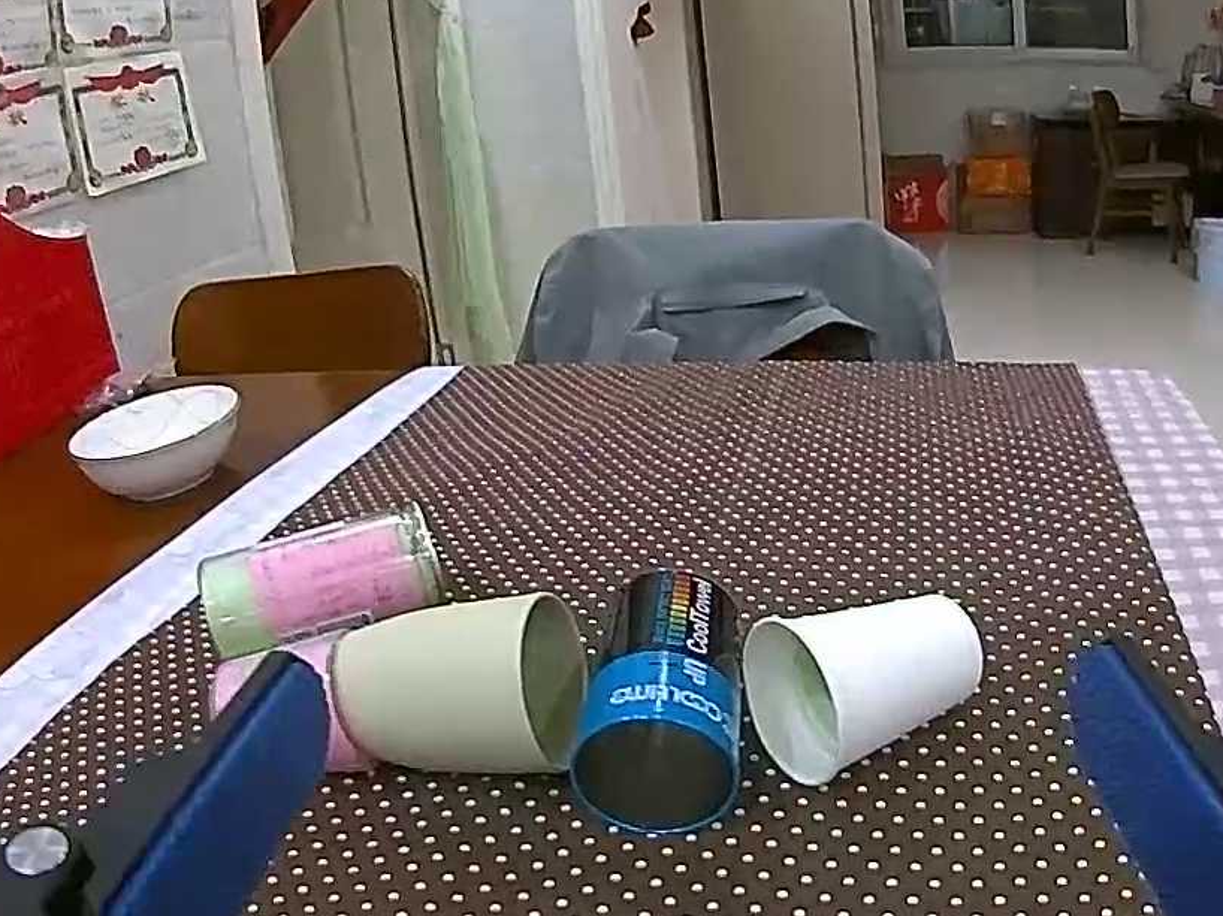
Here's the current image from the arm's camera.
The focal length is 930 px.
How wide do my fingers need to spread to hold the blue can? Answer in cm. Answer: 6.2 centimetres, roughly.
From where this photo was taken, how far away is the white cup? Answer in cm. Answer: 34.0 centimetres.
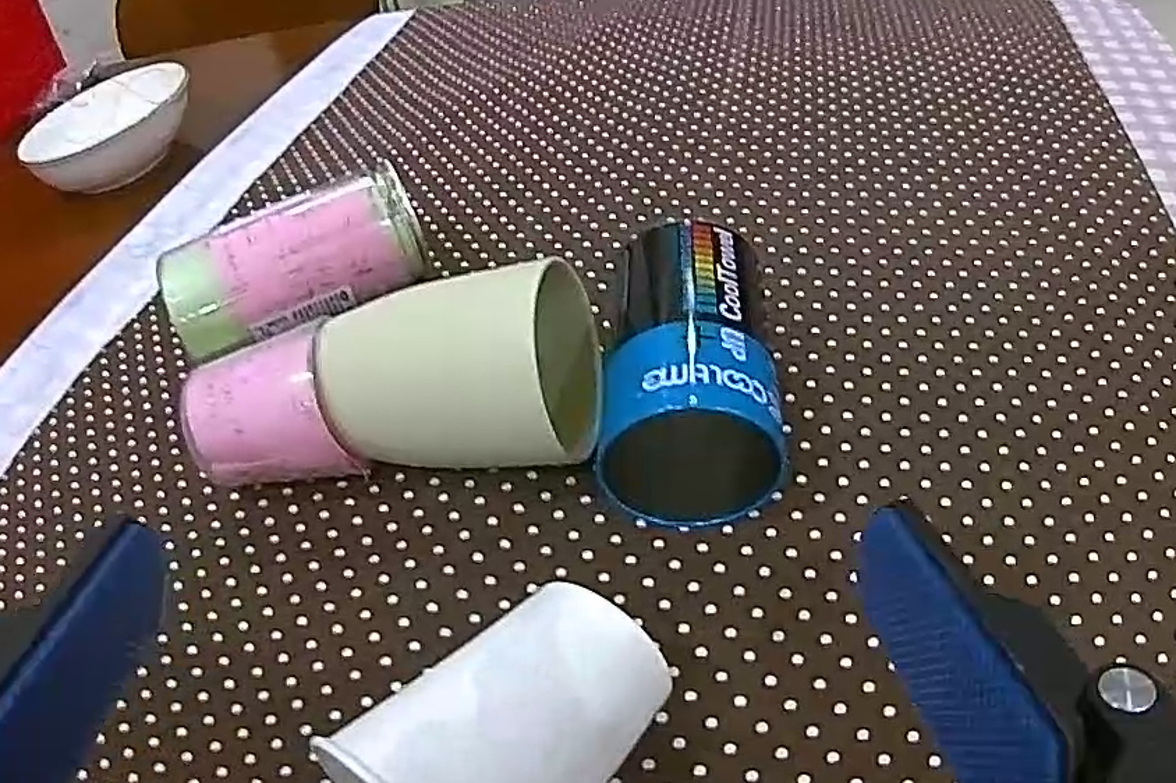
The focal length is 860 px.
How wide do my fingers need to spread to hold the blue-black cup seen at [687, 388]? Answer in cm. Answer: 6.0 centimetres, roughly.
From where this photo was taken, how far away is the pink-green cup seen at [291, 270]? Answer in cm. Answer: 40.6 centimetres.
